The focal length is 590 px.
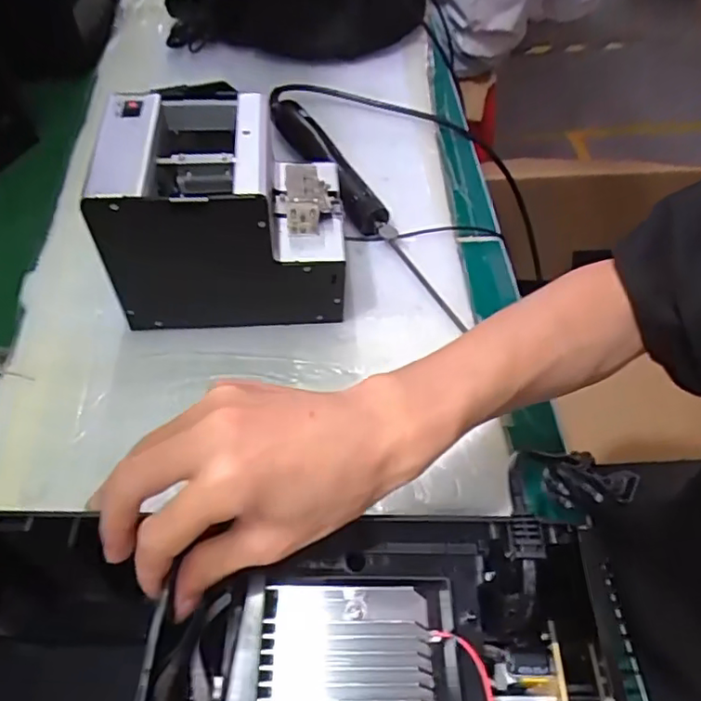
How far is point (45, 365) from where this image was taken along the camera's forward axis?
0.473m

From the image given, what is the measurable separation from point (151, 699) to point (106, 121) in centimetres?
38.7

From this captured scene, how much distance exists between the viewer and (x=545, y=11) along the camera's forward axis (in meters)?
2.239

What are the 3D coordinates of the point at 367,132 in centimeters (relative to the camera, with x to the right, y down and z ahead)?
(1.8, -24.1, 65.0)

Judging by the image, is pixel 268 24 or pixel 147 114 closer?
pixel 147 114

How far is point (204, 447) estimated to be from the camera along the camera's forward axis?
0.226 meters

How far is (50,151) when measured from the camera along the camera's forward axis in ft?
2.355

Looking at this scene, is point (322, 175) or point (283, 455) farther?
point (322, 175)

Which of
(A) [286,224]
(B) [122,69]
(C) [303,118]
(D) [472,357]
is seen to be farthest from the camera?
(B) [122,69]

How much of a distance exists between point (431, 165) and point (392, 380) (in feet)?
1.388

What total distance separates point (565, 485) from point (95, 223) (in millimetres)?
350

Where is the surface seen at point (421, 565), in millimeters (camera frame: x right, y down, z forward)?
(36, 108, 296)

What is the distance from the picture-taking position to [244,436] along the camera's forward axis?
22.8cm

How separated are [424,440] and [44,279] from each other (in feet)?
1.390

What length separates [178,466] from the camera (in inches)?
9.07

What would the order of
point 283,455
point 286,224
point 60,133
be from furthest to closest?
1. point 60,133
2. point 286,224
3. point 283,455

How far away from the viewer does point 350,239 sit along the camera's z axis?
566 millimetres

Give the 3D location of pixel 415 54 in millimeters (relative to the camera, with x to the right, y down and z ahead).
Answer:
(85, -387, 771)

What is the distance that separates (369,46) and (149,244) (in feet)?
2.347

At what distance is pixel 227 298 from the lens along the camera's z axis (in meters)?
0.473

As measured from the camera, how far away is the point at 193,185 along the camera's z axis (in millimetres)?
461

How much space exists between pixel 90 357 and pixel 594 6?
2440 millimetres
